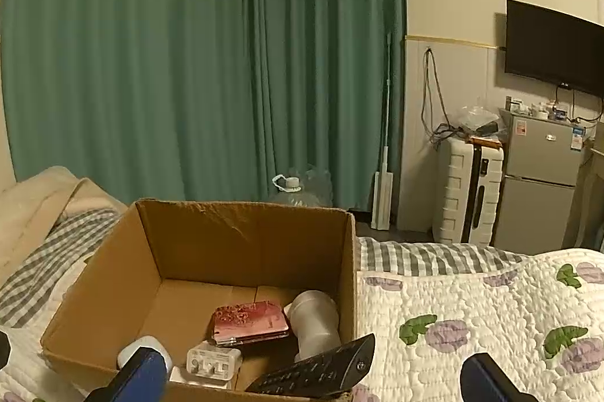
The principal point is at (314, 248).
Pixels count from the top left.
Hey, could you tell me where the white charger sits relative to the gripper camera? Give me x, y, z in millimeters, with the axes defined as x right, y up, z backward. (-79, -89, -260)
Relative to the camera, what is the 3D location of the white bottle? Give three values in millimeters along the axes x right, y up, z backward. (1, -55, -269)
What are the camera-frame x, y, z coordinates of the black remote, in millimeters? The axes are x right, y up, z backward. (1, -71, -200)
